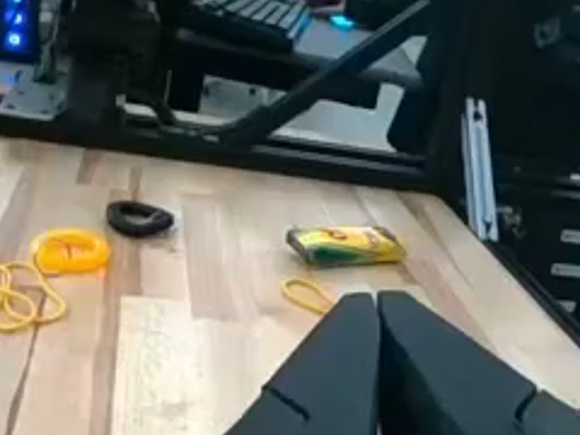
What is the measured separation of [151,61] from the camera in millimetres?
751

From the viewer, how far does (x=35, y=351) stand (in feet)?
1.381

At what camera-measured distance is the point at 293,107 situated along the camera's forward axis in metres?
0.764

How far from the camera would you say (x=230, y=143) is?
0.771 metres

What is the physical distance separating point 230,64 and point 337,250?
0.564m

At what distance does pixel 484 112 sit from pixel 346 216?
19.5cm

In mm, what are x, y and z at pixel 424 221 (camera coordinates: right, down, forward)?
(127, 3, 738)

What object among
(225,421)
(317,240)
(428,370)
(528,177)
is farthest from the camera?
(528,177)

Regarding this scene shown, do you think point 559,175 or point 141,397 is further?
point 559,175

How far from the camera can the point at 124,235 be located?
576 millimetres

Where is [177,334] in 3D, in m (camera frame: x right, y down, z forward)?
(-0.066, 0.068, 0.465)

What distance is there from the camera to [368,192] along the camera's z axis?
79.3cm

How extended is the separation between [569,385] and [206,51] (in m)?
0.737

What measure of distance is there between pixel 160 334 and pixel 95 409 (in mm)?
83

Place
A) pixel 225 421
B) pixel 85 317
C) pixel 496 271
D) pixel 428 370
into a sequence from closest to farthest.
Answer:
pixel 428 370 → pixel 225 421 → pixel 85 317 → pixel 496 271

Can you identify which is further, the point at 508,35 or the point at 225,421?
the point at 508,35

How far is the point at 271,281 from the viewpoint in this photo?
556 mm

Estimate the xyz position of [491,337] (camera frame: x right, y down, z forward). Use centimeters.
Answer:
(14.0, 8.2, 54.3)

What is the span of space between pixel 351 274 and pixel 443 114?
27.6cm

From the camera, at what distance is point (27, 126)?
2.392 feet

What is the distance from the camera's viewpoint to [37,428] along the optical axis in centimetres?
36.4

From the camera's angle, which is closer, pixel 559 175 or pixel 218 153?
pixel 218 153

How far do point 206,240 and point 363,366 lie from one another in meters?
0.525
